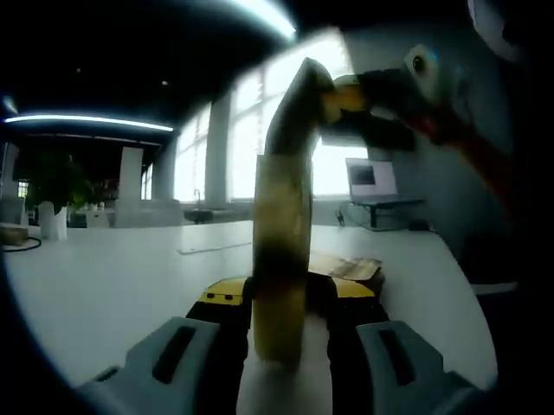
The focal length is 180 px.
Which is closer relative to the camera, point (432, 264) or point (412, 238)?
point (432, 264)

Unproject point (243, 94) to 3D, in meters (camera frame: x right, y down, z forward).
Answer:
(-0.540, -1.525, 2.271)

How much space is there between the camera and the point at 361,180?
3.241ft

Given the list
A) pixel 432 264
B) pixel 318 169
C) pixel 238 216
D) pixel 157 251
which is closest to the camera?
pixel 432 264

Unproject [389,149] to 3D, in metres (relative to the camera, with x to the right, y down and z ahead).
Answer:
(0.691, -0.330, 0.985)

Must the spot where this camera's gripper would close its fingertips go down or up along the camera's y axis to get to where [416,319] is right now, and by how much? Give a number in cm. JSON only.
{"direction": "down", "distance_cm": 8.0}

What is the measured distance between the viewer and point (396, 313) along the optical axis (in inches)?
6.03

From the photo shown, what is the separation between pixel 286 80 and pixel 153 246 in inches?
81.45

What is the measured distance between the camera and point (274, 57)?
6.199ft

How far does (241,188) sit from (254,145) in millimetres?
542

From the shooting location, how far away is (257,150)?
2.033 metres

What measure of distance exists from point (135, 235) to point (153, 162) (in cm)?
564.7

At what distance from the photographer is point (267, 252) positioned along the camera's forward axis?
0.106 metres

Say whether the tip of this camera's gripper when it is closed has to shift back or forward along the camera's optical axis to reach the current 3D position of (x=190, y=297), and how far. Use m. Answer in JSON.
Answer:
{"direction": "forward", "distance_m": 0.082}

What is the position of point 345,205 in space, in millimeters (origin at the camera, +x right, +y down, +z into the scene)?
(364, 24, 993)

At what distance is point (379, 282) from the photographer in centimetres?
24.9

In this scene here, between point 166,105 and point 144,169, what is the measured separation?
2677 mm

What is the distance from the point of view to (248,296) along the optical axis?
90mm

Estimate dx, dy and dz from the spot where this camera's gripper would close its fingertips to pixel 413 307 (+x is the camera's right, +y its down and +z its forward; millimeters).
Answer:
(166, 81, 29)

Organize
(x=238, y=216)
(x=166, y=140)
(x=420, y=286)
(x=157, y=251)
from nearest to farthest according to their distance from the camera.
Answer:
(x=420, y=286) → (x=157, y=251) → (x=238, y=216) → (x=166, y=140)

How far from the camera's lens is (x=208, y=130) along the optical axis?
285.9 cm

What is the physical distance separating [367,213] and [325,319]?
100.2 centimetres

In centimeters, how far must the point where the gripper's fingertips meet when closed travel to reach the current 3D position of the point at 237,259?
32.1

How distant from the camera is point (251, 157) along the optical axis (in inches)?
82.47

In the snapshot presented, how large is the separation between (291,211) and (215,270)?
0.960 ft

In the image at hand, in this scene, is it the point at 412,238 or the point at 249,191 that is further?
the point at 249,191

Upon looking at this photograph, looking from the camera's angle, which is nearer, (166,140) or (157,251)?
(157,251)
